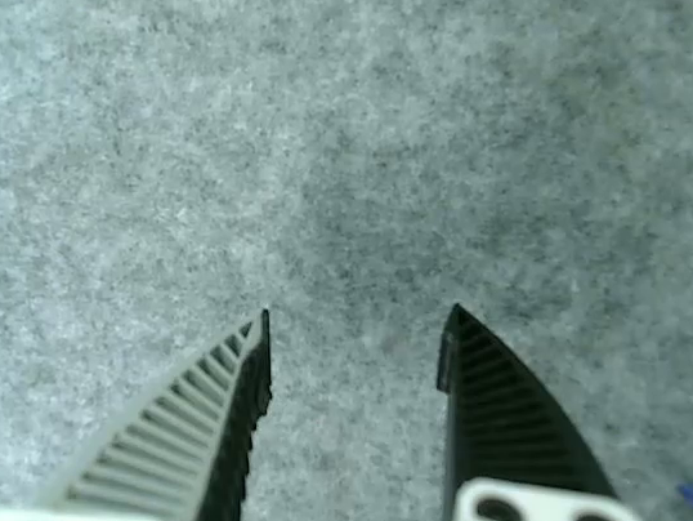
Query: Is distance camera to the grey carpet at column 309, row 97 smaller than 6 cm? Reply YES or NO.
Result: NO
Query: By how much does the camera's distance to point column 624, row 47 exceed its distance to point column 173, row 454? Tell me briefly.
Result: About 3.5 cm further away.
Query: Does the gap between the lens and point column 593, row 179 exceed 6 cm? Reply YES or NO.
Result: YES
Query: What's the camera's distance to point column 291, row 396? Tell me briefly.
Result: Its depth is about 13.9 cm.
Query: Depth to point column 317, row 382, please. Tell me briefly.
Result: Depth: 13.8 cm.
